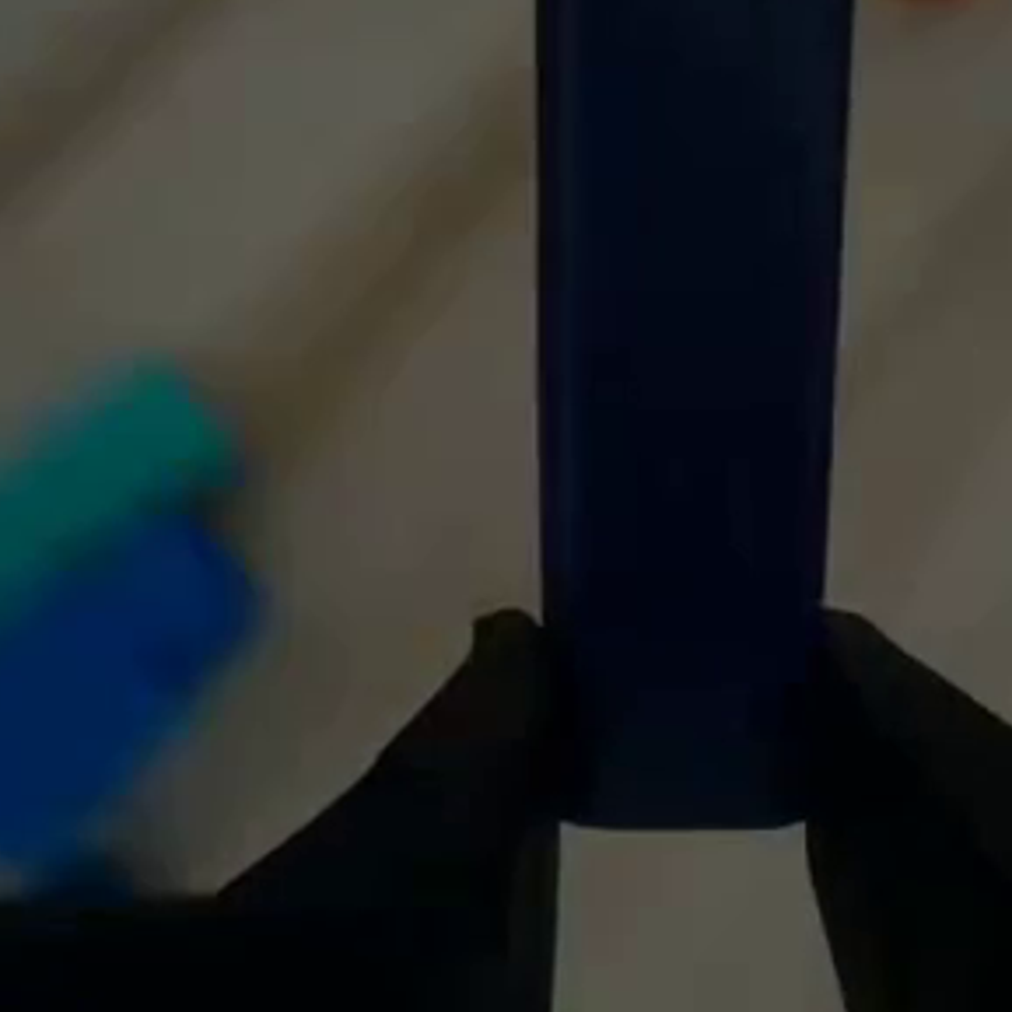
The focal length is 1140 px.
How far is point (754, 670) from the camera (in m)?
0.097
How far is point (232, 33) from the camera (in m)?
0.221
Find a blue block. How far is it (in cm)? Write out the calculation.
Pixel: (26, 747)
Edges: (17, 616), (151, 750)
Apparent size = √((151 - 17)² + (750 - 616)²) = 190 px
True size ≈ 3.2 cm
Depth = focal length × true size / apparent size = 1140 × 3.2 / 190 = 19.2 cm
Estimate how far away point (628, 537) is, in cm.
9.4
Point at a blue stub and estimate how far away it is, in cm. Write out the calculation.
Pixel: (695, 5)
Edges: (541, 371), (831, 371)
Apparent size = 831 - 541 = 290 px
True size ≈ 2.3 cm
Depth = focal length × true size / apparent size = 1140 × 2.3 / 290 = 9.0 cm
